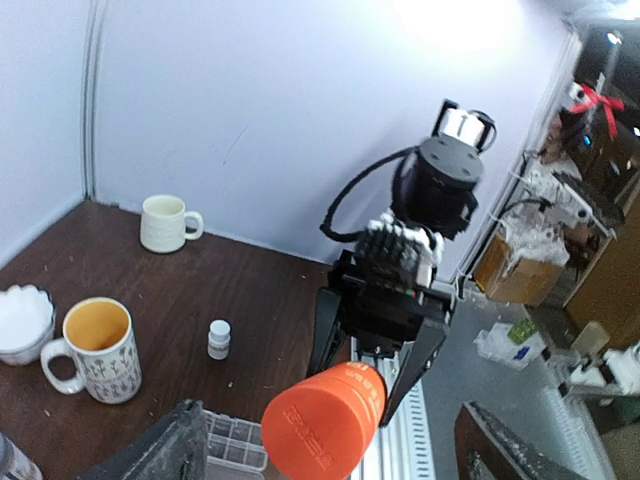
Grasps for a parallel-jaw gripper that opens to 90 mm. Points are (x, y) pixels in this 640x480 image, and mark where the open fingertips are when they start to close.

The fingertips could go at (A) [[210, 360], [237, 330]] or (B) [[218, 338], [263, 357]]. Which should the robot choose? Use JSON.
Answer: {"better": "A", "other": "finger_hits_object"}

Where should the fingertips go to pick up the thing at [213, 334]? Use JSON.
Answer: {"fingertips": [[201, 339], [235, 343]]}

